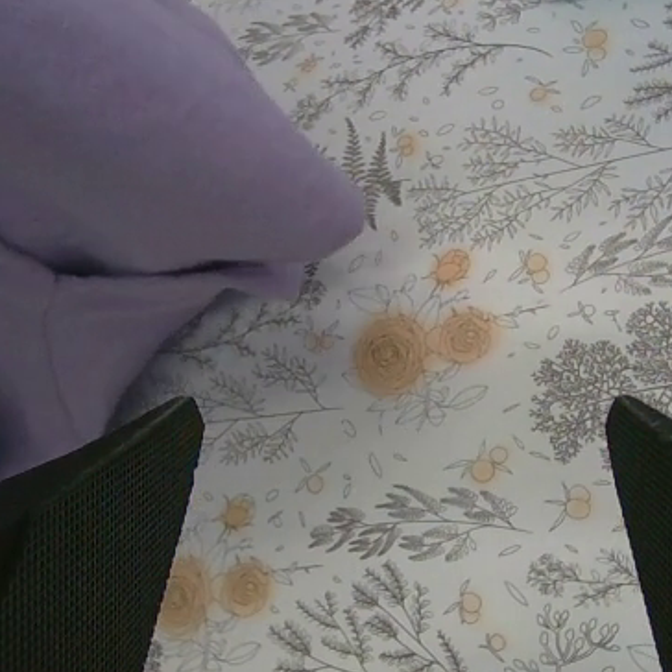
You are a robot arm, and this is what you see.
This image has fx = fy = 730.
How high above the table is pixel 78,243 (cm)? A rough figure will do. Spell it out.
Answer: thirteen centimetres
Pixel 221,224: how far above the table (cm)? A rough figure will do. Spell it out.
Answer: eleven centimetres
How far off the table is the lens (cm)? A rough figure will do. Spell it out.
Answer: thirty-four centimetres
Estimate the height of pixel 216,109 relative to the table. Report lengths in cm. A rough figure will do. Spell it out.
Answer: fifteen centimetres
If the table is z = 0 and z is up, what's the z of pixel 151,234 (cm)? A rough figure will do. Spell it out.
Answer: twelve centimetres
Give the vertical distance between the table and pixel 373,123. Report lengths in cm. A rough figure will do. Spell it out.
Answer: zero centimetres
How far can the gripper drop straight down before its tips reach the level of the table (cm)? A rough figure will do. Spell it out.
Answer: twenty centimetres
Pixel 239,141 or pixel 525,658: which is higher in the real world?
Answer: pixel 239,141
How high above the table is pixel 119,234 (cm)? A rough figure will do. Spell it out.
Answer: thirteen centimetres
